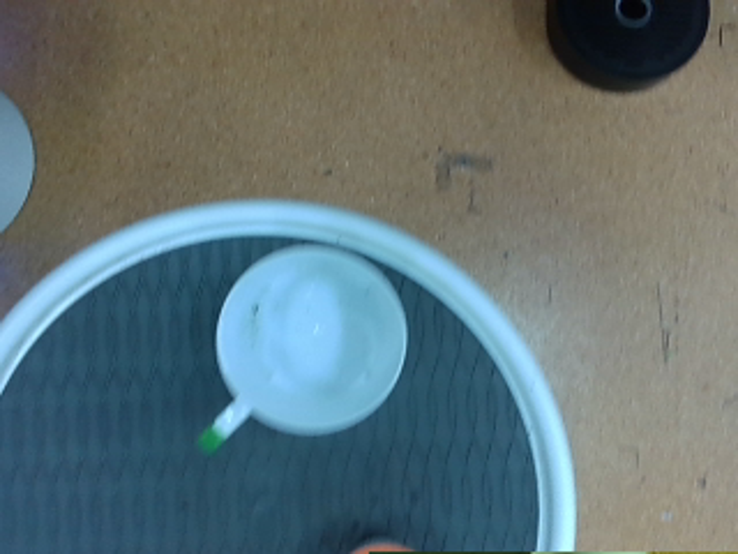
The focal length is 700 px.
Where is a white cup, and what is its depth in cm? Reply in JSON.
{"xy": [312, 338], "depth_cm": 33.8}
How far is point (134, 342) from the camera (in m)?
0.347
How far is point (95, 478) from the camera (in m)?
0.341
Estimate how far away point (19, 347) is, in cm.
33.8
